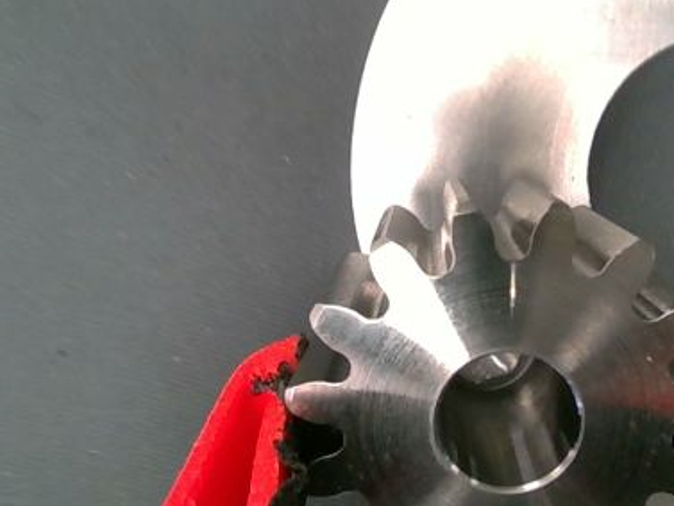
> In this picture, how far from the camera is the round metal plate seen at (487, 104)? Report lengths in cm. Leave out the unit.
12
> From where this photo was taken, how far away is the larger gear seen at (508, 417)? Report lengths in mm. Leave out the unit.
81
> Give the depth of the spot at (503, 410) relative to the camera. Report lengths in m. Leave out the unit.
0.08
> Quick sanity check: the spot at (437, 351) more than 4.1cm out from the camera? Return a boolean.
True
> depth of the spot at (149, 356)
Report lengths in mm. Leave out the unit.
145
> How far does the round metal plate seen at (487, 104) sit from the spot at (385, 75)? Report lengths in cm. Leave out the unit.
2
